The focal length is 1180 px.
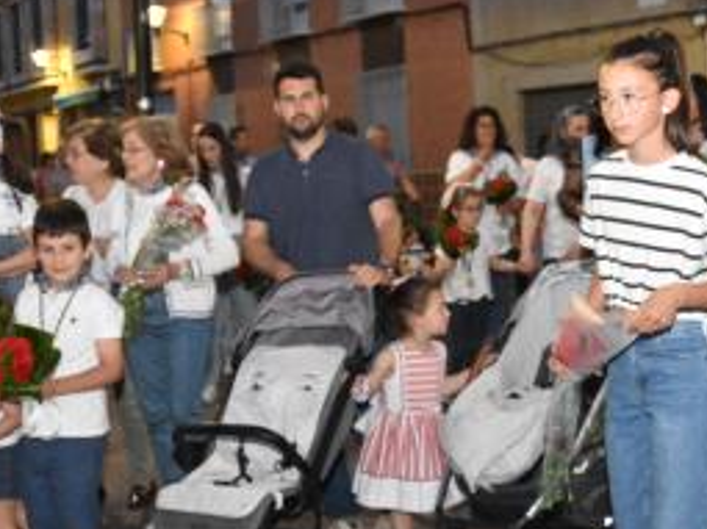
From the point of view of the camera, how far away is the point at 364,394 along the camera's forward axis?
200 inches

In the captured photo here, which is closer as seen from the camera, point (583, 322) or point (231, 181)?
point (583, 322)

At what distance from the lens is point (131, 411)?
21.5 ft

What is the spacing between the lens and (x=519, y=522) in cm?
476

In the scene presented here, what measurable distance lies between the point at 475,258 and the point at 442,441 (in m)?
3.39

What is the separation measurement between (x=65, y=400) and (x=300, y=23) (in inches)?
822

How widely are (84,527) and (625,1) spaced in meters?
14.0

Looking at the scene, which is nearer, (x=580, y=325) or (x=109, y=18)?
(x=580, y=325)

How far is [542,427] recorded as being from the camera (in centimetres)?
486

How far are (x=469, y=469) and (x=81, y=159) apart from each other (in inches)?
111

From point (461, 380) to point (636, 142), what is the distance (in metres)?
1.93

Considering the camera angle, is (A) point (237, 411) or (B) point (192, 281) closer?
(A) point (237, 411)

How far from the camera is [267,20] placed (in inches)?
1030

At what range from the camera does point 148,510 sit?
6.58m

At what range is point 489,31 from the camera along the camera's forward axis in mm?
19801

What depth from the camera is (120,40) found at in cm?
3435

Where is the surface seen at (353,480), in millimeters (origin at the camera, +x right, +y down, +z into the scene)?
(8, 1015, 5610)

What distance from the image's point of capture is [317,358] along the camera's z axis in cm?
499

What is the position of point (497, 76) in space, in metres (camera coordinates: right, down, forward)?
(2.43, -3.18, 19.65)

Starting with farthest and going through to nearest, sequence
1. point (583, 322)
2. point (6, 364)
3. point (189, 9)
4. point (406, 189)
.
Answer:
1. point (189, 9)
2. point (406, 189)
3. point (6, 364)
4. point (583, 322)

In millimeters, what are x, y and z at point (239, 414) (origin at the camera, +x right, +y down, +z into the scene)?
(-453, 607, 4904)

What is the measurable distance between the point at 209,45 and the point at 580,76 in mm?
13414

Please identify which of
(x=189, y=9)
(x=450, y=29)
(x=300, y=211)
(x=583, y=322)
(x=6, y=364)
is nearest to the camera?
(x=583, y=322)
